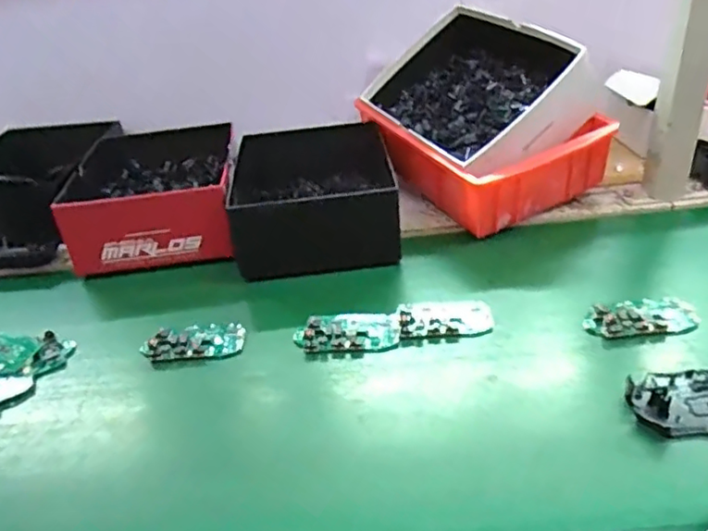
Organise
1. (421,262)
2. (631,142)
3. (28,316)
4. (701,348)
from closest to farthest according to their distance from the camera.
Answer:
(701,348) → (421,262) → (28,316) → (631,142)

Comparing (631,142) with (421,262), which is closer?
(421,262)

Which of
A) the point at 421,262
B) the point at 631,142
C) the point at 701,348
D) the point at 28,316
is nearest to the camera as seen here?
the point at 701,348

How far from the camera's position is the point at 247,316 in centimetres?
63.4

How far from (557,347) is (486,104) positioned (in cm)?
32.2

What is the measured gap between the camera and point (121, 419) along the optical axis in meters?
0.531

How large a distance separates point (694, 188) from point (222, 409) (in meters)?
0.625

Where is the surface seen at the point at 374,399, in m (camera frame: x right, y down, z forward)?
(0.018, 0.116, 0.525)

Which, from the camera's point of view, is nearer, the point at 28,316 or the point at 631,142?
the point at 28,316

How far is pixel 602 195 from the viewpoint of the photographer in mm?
758

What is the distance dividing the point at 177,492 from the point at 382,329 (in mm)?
228

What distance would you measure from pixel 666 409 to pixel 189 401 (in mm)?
398

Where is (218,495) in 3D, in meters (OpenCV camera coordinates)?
(-0.110, 0.186, 0.489)

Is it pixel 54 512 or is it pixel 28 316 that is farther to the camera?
pixel 28 316

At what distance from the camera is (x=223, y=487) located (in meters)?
0.494

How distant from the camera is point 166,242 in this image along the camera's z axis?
2.274ft

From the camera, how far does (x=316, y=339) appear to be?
57.0 centimetres

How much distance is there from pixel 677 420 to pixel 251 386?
1.157 ft

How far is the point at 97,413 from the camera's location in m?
0.532

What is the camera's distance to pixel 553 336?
0.561m

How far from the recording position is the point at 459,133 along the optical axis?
72.1cm

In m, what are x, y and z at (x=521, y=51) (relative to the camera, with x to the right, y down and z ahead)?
(0.205, -0.262, 0.745)

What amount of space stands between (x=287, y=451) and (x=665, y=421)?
0.990 ft
